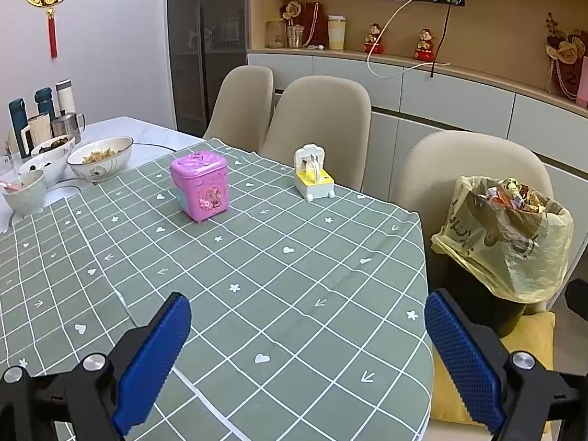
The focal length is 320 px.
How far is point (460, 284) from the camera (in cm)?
55.0
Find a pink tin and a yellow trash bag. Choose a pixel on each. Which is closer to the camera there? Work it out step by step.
Pink tin: at (200, 174), depth ≈ 45.9 cm
Yellow trash bag: at (508, 233), depth ≈ 41.1 cm
Compare the depths: 41.1 < 45.9
Answer: yellow trash bag
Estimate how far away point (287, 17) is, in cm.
148.3
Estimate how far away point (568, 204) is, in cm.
83.5
